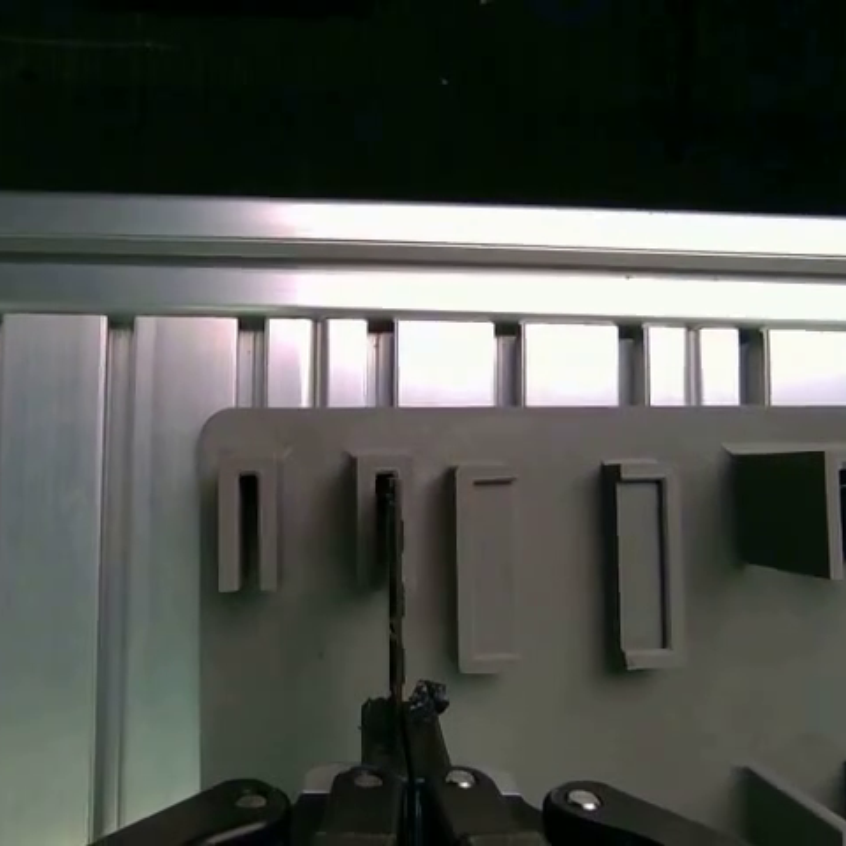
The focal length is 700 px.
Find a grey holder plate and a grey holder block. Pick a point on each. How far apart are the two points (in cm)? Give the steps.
Grey holder plate: pixel (607, 644), depth ~ 20.7 cm
Grey holder block: pixel (642, 489), depth ~ 20.2 cm
Difference across the image ~ 4.7 cm
Depth difference = 20.7 - 20.2 = 0.5 cm
Straight-line distance = sqrt(difference across the image**2 + depth difference**2) = sqrt(4.7**2 + 0.5**2) = 4.7 cm
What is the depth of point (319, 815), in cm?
10.6
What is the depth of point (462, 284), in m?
0.217
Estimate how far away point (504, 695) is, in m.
0.206
